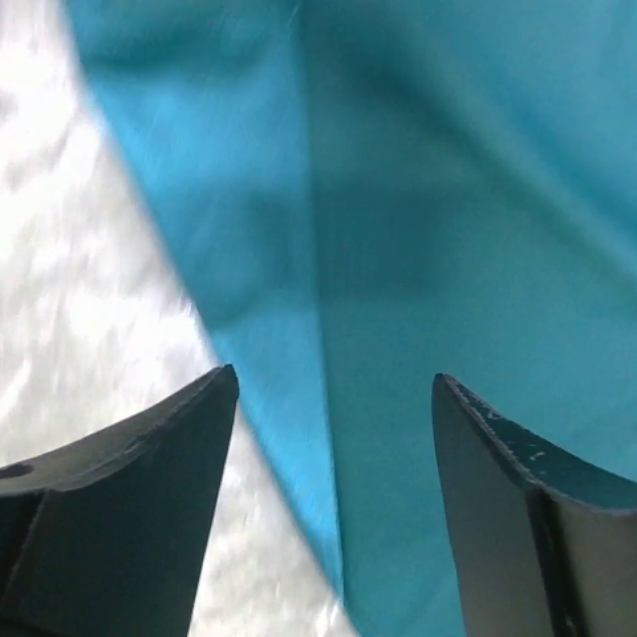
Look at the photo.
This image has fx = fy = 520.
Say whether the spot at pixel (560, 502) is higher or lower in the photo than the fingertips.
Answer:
Lower
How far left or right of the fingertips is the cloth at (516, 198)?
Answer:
Right by 63 mm
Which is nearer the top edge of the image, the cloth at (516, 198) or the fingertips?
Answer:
The cloth at (516, 198)
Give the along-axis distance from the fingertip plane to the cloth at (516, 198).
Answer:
71 mm
